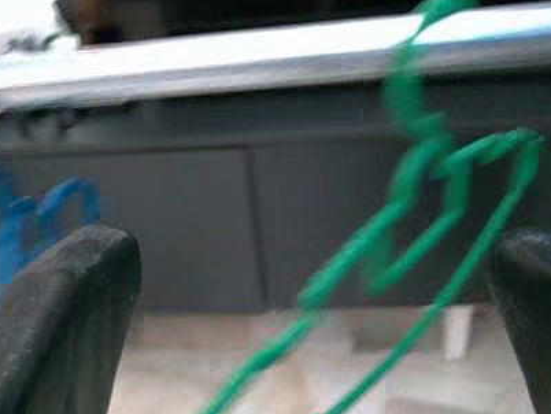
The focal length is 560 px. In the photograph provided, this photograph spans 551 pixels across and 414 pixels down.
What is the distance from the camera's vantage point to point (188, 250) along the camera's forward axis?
0.89 m

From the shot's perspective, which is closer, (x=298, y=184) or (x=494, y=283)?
(x=494, y=283)

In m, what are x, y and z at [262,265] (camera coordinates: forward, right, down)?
(0.890, -0.021, 0.093)

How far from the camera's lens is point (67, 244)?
0.279 ft

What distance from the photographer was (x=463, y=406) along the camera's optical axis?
1031mm

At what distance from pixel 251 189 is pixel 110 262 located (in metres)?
0.75

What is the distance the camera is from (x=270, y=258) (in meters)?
0.88

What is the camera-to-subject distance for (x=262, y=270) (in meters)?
0.89

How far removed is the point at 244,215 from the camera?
85.6 centimetres

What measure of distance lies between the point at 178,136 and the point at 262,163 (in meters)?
0.13

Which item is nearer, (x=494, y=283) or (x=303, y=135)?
(x=494, y=283)

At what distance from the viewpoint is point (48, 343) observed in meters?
0.06

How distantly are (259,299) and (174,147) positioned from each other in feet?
0.94

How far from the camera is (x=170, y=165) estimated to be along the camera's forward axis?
831mm

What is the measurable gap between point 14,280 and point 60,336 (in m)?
0.01

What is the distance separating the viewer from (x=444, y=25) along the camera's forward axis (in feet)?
0.64

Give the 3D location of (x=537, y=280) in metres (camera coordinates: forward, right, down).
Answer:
(0.086, 0.041, 0.011)

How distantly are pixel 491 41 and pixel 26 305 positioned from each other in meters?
0.18

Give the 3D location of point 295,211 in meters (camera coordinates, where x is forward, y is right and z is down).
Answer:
(0.845, 0.030, 0.007)

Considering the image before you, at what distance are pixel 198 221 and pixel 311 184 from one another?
0.19 meters
